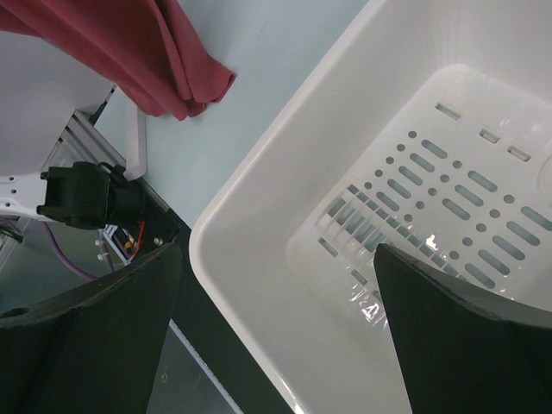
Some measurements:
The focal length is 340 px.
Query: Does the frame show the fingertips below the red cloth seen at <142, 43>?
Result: Yes.
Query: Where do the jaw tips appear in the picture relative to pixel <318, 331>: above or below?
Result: The jaw tips appear above pixel <318, 331> in the picture.
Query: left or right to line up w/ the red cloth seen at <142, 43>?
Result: Left!
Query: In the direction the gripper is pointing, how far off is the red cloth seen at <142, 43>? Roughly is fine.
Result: It's 0.35 m.
